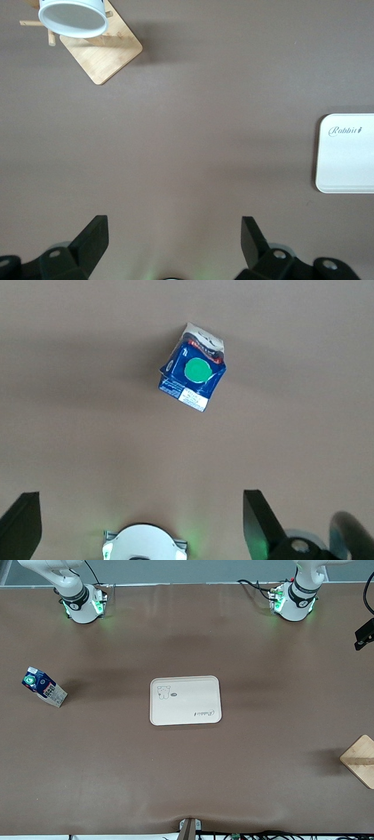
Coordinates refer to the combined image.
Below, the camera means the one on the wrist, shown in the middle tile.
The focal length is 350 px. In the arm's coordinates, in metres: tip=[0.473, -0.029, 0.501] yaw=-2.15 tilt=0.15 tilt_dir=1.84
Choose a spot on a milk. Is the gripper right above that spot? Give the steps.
Milk: pixel (192, 378)
Going straight down, the gripper lands at: (176, 363)
Gap right in the picture ~ 0.021 m
Gap up in the picture ~ -0.018 m
Picture right, in the arm's axes = (cos(yaw), sin(yaw)) = (cos(-2.15), sin(-2.15)) = (-0.547, -0.837)
Picture up, in the arm's axes = (-sin(yaw), cos(yaw)) = (0.837, -0.547)
Move = gap right * picture right + gap up * picture up = 0.021 * (-0.547, -0.837) + (-0.018) * (0.837, -0.547) = (-0.027, -0.008) m
Goal = tip + move = (0.473, -0.029) + (-0.027, -0.008) = (0.446, -0.037) m
Length of the move = sqrt((-0.027)**2 + (-0.008)**2) = 0.028 m
Lined up (within 0.02 m)? 0.028 >= 0.02, so no
